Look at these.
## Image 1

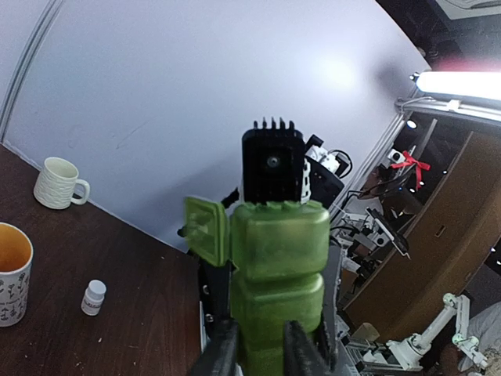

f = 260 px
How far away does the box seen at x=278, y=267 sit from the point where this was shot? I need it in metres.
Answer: 0.09
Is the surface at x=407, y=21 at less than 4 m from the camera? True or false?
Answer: True.
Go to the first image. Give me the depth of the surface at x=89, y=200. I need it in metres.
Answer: 0.65
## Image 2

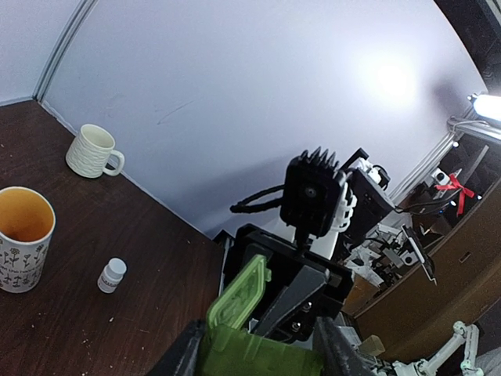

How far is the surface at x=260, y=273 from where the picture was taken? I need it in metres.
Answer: 0.11
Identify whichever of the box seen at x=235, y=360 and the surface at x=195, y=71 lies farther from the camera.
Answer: surface at x=195, y=71
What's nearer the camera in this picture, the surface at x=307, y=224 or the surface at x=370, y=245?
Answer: surface at x=307, y=224
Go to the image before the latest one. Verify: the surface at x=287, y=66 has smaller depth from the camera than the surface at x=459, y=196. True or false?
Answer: True.
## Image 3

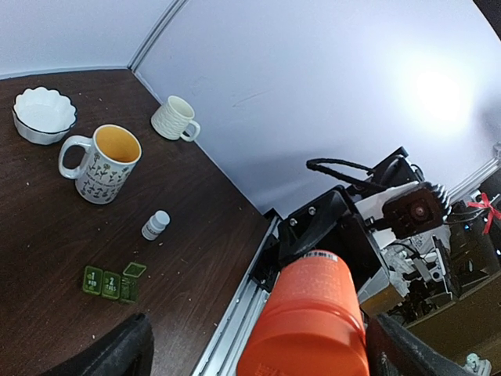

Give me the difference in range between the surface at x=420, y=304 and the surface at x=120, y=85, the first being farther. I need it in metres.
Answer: 2.36
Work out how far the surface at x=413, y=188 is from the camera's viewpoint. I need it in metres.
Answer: 0.18
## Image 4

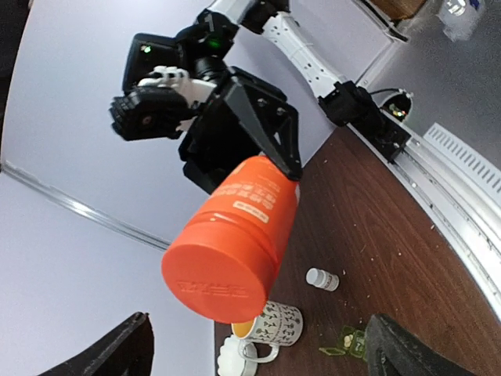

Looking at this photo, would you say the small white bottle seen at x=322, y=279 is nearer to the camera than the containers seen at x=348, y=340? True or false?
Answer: False.
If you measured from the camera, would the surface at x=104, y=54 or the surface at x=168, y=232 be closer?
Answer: surface at x=104, y=54
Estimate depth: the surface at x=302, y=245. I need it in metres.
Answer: 0.60
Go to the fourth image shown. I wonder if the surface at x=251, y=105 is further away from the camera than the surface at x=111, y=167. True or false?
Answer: False.
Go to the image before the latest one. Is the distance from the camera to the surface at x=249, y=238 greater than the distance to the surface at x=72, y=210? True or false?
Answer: True.
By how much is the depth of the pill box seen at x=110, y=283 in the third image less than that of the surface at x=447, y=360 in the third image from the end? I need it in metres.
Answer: 0.36
